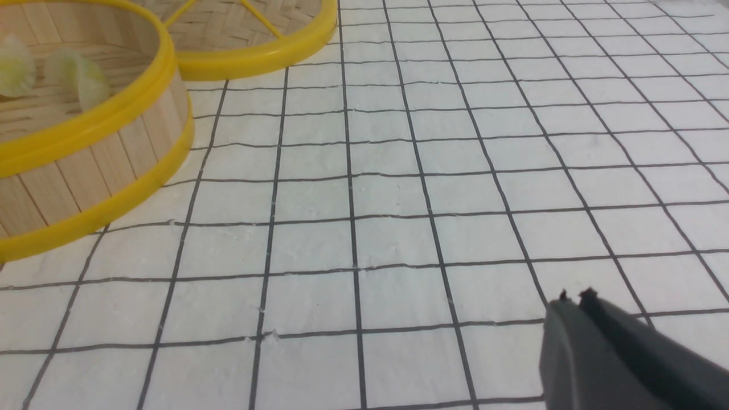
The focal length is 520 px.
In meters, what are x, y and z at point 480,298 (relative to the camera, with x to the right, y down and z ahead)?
(0.054, 0.043, 0.264)

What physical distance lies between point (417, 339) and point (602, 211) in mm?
146

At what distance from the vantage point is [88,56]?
0.398m

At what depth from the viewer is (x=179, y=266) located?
0.280 metres

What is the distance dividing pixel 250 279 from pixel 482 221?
13.6 cm

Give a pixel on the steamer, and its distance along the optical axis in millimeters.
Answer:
(86, 176), 283 millimeters

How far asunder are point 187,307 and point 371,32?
33.1 cm

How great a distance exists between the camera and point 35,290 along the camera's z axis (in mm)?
268

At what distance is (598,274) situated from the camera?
27.5 centimetres

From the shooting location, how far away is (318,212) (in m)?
0.311

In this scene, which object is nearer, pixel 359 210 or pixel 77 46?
pixel 359 210

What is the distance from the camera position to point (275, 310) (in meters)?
0.259

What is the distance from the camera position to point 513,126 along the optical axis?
377 mm

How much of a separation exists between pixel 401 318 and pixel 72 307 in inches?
6.50

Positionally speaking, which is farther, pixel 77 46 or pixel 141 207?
pixel 77 46

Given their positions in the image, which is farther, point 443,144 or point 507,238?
point 443,144

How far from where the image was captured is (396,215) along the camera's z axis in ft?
1.013

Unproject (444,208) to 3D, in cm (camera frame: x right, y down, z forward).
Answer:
(4.2, -0.4, 31.3)
